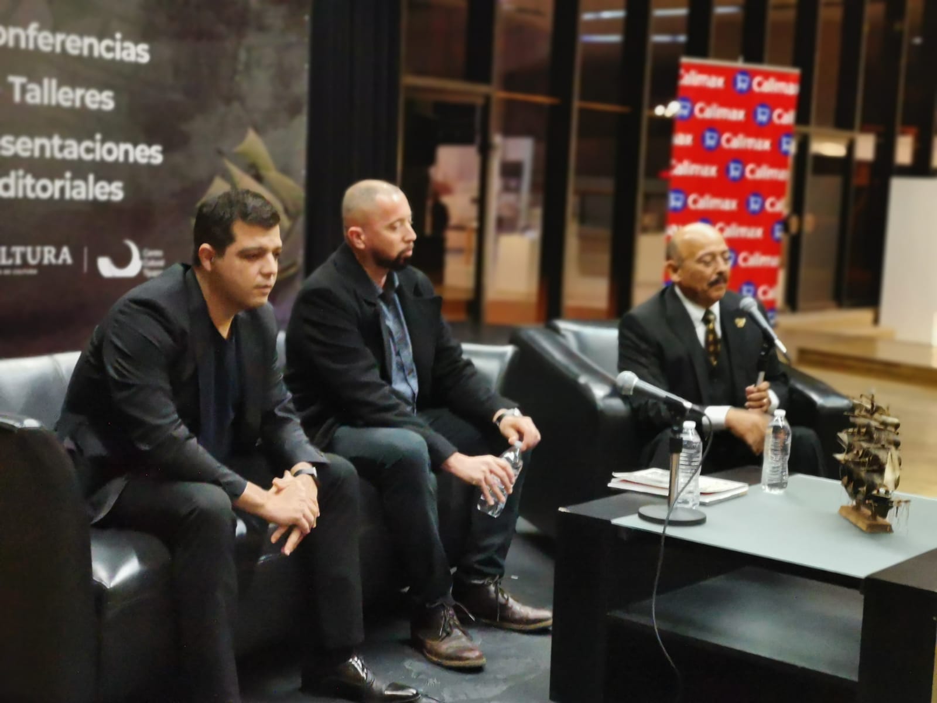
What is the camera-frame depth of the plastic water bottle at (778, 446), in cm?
299.2
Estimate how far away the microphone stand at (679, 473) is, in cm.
257.8
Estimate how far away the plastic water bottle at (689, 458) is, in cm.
277.1
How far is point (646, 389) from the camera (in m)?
2.57
